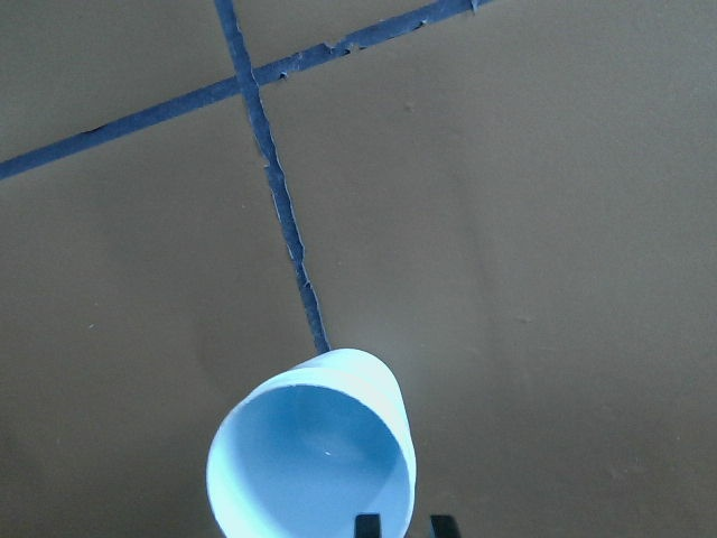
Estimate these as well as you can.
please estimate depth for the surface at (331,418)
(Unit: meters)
0.28 m
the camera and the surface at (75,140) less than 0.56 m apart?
Yep
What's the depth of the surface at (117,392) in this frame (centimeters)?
31 cm
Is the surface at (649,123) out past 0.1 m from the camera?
Yep
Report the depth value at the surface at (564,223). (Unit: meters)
0.26 m
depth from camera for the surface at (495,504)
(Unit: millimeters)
281 mm
